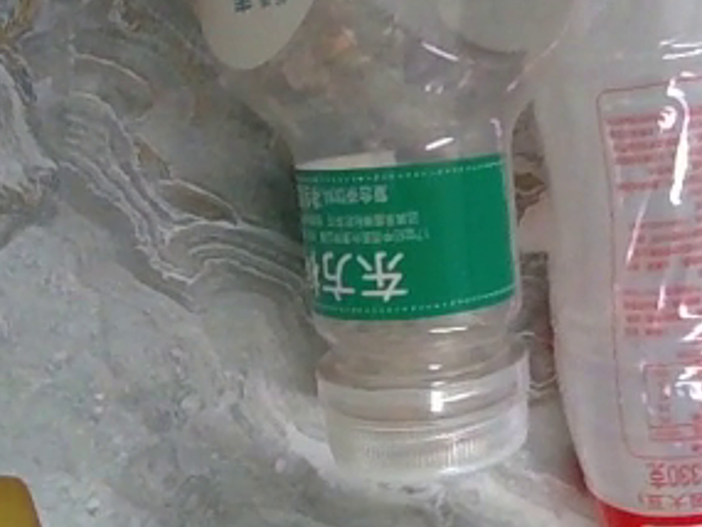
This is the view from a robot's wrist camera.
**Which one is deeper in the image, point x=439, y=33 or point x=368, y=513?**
Point x=368, y=513

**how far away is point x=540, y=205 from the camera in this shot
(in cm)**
25 cm

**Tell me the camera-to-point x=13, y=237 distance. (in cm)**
18 cm

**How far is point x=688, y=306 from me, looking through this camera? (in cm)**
20 cm

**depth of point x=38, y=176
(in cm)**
18 cm

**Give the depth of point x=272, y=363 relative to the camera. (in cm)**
21 cm

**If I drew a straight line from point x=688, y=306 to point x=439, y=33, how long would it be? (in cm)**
9 cm

